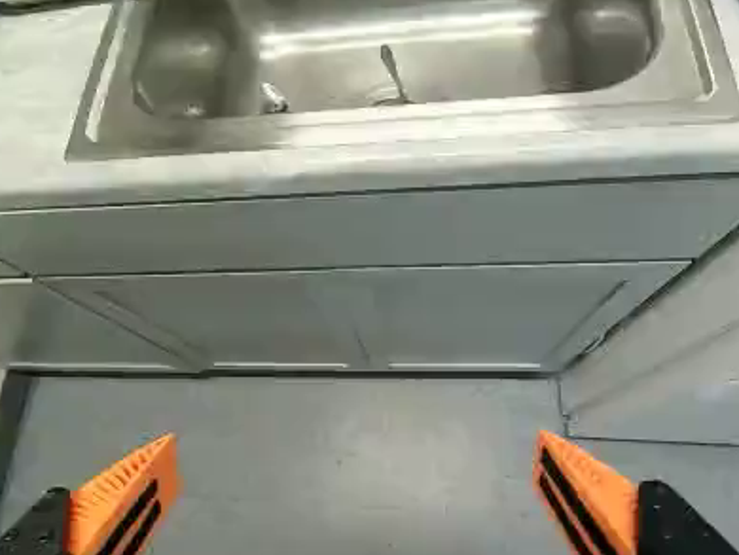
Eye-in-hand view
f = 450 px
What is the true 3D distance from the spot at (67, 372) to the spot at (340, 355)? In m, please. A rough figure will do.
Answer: 0.86
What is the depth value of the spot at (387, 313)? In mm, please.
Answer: 762
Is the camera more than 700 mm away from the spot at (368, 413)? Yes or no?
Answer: yes
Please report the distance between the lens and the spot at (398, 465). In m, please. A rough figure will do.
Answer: 1.10
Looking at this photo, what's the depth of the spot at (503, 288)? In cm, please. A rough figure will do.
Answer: 66
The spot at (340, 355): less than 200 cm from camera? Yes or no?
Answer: yes
